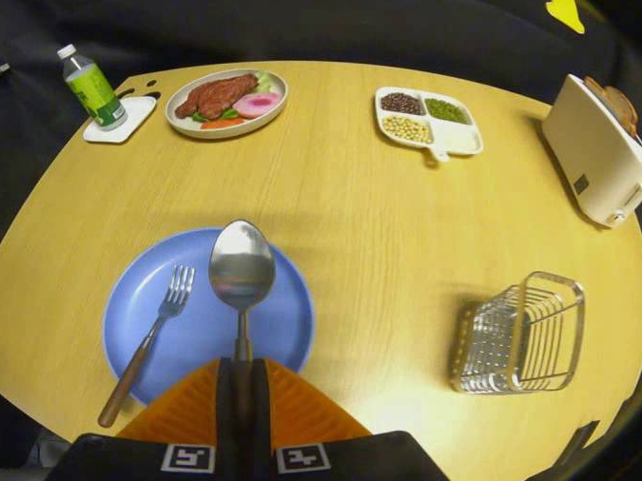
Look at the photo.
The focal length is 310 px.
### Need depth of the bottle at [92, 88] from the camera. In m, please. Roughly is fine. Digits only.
0.36

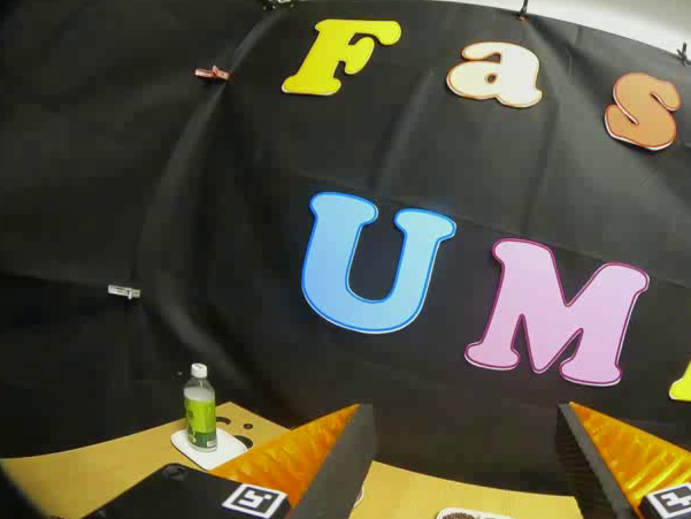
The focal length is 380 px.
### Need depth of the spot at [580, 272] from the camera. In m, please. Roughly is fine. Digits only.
0.67

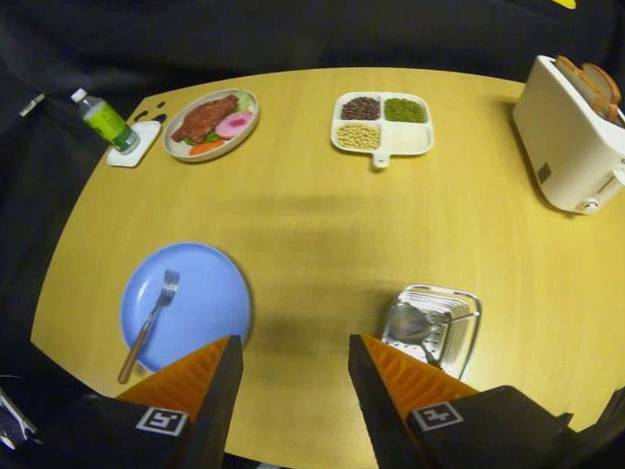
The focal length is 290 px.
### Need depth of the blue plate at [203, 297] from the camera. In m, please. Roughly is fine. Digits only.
0.36

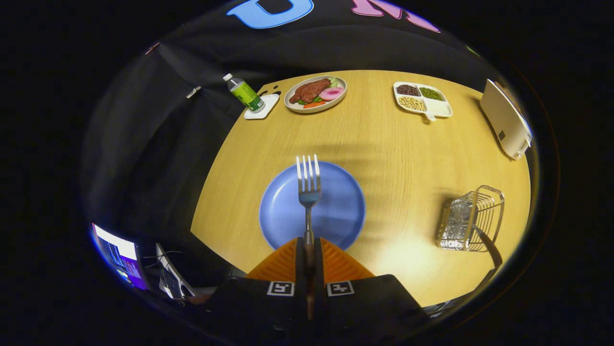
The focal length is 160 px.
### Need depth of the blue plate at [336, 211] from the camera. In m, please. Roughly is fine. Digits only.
0.28

